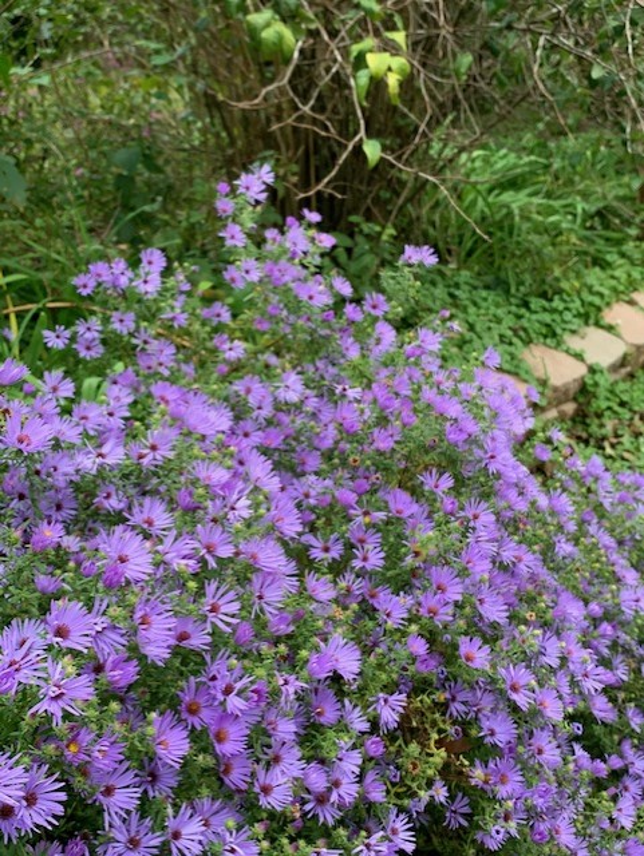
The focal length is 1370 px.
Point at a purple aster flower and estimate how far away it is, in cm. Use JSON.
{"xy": [42, 800], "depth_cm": 72.5}
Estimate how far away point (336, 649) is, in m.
0.855
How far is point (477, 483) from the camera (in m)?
1.007
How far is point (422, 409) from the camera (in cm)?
101.2
